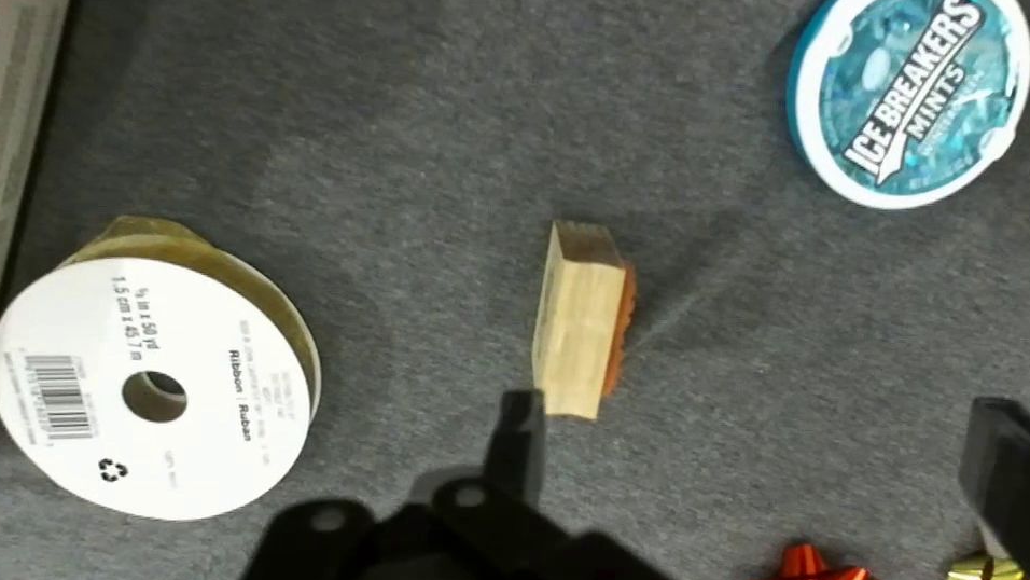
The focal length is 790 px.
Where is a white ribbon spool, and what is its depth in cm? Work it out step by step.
Pixel: (158, 387)
Edge pixels: (68, 261), (251, 500)
Size in the image = sqrt((251 - 68)**2 + (500 - 261)**2) = 301 px
True size ~ 9.9 cm
Depth = focal length * true size / size in the image = 790 * 9.9 / 301 = 26.0 cm
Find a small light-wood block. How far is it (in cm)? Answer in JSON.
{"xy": [578, 323], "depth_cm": 23.8}
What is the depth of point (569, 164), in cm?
26.8
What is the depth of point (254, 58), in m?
0.24
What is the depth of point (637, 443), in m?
0.32
